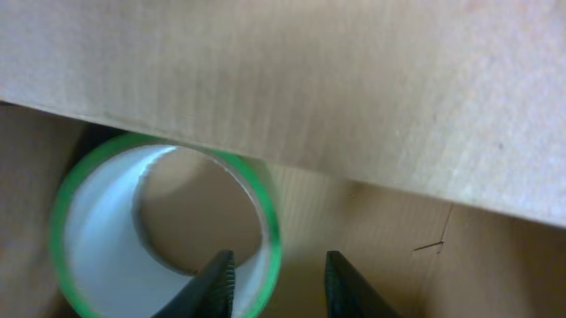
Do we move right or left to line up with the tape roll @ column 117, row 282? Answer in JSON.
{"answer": "left"}
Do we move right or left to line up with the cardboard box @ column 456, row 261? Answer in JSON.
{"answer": "right"}
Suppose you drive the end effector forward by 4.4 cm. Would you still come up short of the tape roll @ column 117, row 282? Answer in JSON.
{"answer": false}
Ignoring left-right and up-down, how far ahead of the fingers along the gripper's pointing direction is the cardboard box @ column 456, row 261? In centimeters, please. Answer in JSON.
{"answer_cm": 4.0}
